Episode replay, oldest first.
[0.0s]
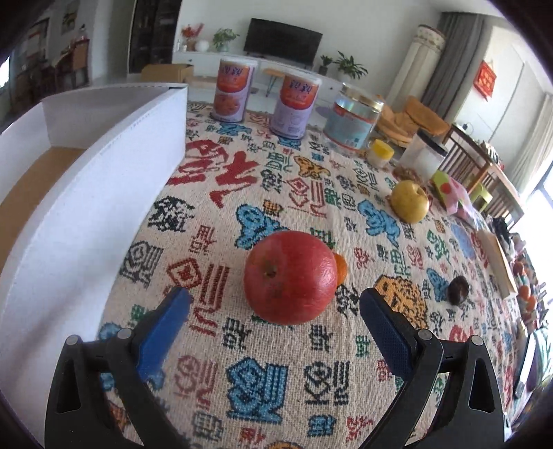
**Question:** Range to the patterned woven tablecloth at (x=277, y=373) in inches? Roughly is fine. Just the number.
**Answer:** 5

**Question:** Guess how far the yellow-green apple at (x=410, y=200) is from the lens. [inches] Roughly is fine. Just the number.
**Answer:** 10

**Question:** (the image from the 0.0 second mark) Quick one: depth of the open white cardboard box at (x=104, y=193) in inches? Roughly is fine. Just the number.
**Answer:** 4

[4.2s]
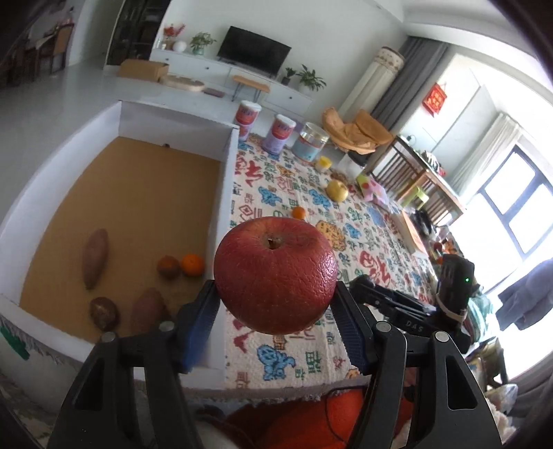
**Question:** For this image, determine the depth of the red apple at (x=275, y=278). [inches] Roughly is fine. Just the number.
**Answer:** 3

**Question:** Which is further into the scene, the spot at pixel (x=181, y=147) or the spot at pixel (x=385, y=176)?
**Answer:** spot at pixel (x=385, y=176)

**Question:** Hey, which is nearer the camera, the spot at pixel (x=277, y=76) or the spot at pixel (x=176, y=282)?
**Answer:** spot at pixel (x=176, y=282)

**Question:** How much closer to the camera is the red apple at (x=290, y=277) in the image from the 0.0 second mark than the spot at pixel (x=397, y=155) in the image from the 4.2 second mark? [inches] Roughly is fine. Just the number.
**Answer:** 78

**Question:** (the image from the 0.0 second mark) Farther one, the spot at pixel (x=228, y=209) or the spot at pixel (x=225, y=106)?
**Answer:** spot at pixel (x=225, y=106)

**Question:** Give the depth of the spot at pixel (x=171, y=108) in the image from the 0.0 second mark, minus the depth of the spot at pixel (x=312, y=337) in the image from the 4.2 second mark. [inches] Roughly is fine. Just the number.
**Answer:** -6

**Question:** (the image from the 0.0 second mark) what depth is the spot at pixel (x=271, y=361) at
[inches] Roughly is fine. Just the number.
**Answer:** 5

